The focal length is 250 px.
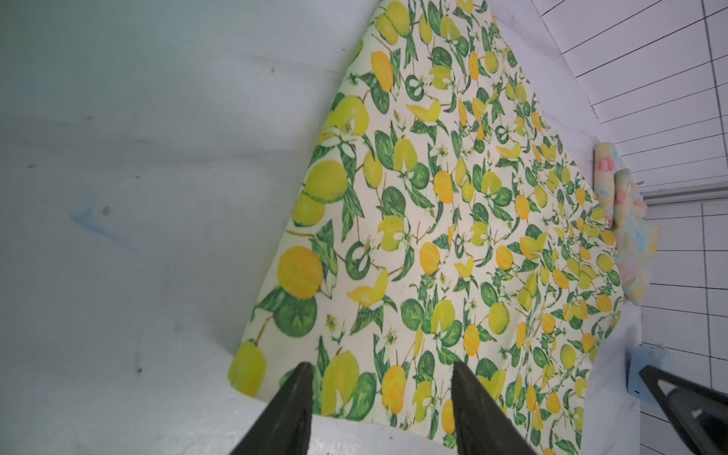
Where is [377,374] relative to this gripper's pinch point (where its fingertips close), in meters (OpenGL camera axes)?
(0.001, -0.027, -0.051)

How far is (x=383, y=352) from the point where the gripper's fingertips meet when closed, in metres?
0.06

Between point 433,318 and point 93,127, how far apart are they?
196 mm

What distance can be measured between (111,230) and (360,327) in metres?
0.12

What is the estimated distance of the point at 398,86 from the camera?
175 mm

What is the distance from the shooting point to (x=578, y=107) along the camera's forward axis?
1.268 feet

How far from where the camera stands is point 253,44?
0.433 feet

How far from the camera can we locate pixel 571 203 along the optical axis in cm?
34.0

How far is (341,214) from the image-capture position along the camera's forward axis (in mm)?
137

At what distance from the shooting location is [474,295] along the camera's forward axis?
0.21 meters

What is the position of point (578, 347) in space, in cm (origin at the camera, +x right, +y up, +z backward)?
(24.5, -13.6, -31.2)

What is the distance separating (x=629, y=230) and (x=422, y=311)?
47.4cm

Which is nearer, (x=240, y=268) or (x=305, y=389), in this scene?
(x=305, y=389)

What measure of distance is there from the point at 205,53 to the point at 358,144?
82 mm

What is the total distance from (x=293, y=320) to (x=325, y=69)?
134mm

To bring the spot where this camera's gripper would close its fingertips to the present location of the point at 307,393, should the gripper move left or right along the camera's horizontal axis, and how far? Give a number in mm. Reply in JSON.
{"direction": "left", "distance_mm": 23}

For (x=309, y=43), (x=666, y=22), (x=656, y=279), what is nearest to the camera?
(x=309, y=43)

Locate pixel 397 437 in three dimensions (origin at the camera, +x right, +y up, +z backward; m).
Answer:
(0.014, -0.134, -0.176)

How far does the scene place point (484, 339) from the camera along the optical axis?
21.5cm

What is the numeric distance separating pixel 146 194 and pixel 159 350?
6.2 cm

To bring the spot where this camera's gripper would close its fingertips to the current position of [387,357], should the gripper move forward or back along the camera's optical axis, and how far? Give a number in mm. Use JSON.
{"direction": "forward", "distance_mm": 57}

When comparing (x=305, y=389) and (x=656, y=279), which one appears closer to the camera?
(x=305, y=389)

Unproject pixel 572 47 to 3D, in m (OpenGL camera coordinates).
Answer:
(0.305, 0.266, -0.402)

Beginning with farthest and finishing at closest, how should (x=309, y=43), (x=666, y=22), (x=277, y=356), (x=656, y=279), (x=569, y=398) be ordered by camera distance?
(x=656, y=279) > (x=666, y=22) > (x=569, y=398) > (x=309, y=43) > (x=277, y=356)

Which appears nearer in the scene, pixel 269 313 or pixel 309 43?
pixel 269 313

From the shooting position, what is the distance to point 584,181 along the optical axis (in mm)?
373

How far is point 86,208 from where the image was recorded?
98 mm
